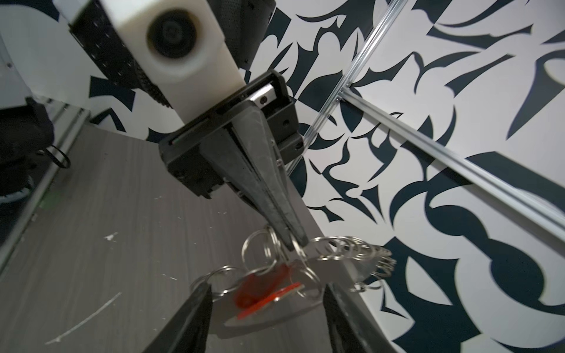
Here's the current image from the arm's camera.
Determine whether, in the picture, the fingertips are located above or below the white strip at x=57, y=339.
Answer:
The fingertips appear above the white strip at x=57, y=339 in the picture.
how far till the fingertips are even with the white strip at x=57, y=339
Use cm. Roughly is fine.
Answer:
Something like 7 centimeters.
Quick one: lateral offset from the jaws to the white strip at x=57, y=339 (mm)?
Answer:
Just about 250 millimeters left.
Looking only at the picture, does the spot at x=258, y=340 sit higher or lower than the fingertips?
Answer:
The spot at x=258, y=340 is lower in the picture.
